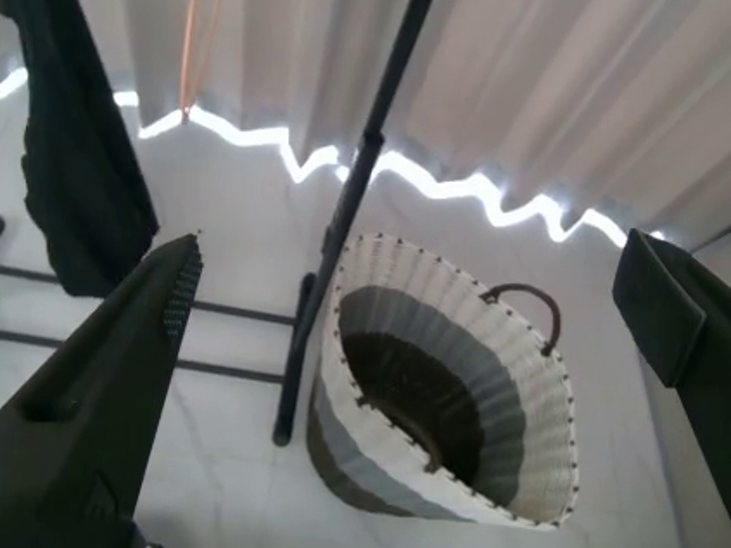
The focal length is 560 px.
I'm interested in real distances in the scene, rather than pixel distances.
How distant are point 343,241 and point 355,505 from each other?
59.6cm

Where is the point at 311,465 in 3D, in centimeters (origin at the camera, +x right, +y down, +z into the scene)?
(-11.5, 40.3, 118.2)

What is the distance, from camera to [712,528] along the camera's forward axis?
1230 millimetres

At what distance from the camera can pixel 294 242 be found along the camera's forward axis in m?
1.413

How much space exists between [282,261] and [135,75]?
577 millimetres

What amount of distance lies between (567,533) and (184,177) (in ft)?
4.084

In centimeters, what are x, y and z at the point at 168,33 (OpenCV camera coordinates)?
(-45.9, -55.8, 127.4)

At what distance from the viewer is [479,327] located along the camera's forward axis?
101.3 centimetres

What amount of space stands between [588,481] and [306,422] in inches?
26.73

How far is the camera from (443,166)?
61.70 inches

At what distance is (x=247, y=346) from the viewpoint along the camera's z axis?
1272 mm

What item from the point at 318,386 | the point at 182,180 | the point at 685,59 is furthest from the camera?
the point at 182,180

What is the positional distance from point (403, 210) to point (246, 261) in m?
0.456

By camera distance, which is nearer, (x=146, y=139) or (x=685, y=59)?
(x=685, y=59)

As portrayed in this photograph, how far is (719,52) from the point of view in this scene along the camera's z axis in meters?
1.142

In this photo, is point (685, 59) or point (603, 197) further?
point (603, 197)

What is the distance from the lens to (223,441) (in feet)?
3.826

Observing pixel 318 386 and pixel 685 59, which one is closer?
pixel 318 386

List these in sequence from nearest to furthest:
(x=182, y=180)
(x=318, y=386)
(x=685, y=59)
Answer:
1. (x=318, y=386)
2. (x=685, y=59)
3. (x=182, y=180)

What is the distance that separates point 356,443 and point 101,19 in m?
1.092

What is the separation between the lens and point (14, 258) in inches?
48.41

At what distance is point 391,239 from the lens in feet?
3.143

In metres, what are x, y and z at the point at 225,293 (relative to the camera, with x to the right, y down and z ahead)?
(-0.331, 0.043, 1.314)
